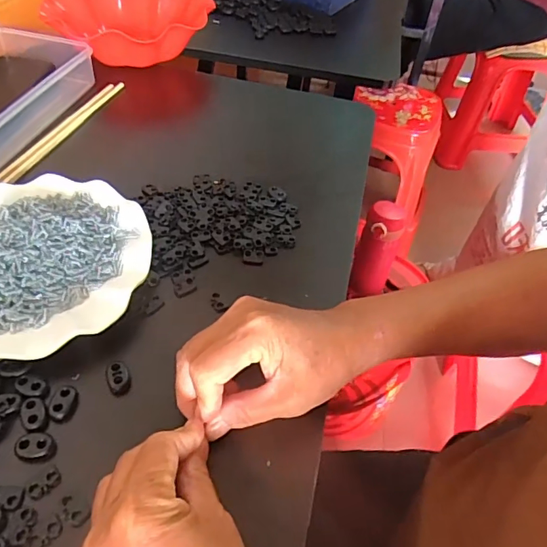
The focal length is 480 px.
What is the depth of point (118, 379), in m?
0.325
